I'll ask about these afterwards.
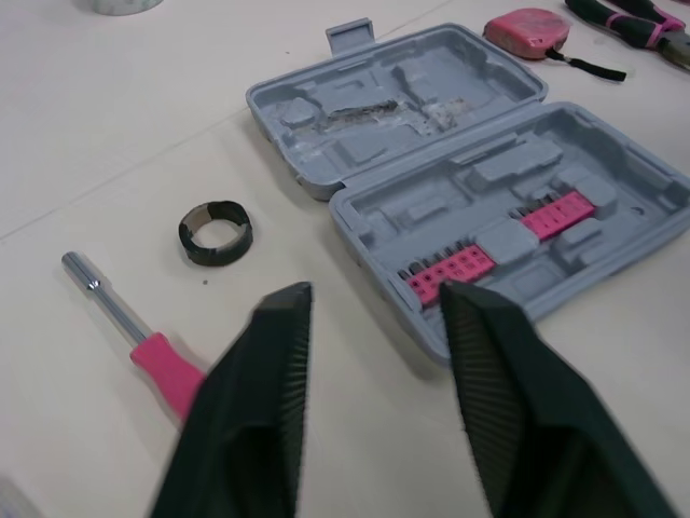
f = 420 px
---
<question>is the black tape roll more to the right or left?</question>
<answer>left</answer>
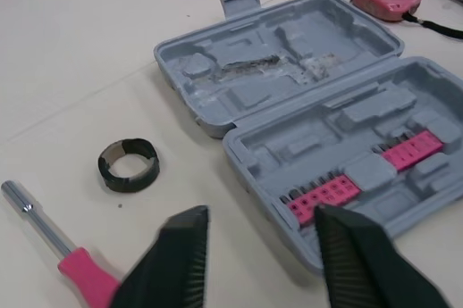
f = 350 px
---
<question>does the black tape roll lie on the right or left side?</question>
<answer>left</answer>
